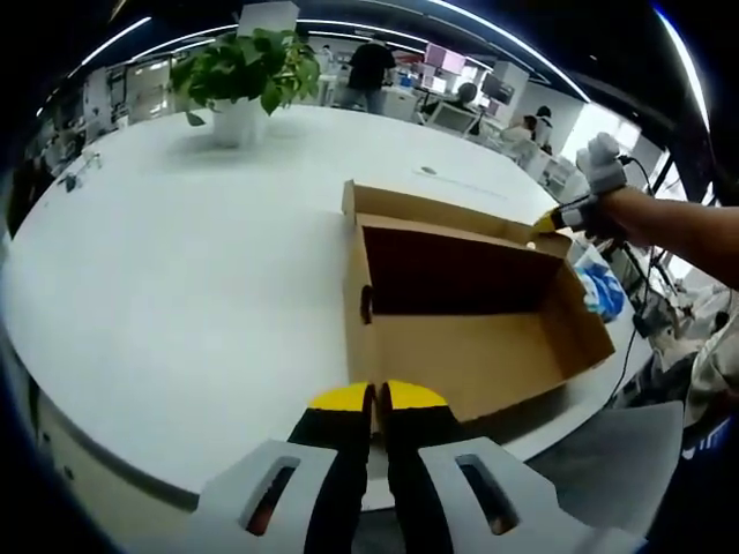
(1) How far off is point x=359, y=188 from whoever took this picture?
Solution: Roughly 32.7 centimeters from the viewpoint.
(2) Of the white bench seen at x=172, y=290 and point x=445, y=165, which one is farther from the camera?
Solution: Probably point x=445, y=165.
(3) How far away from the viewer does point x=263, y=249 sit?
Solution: The depth is 27.2 centimeters.
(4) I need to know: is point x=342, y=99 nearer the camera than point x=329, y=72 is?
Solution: Yes
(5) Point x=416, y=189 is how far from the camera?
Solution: 47.0 centimeters.
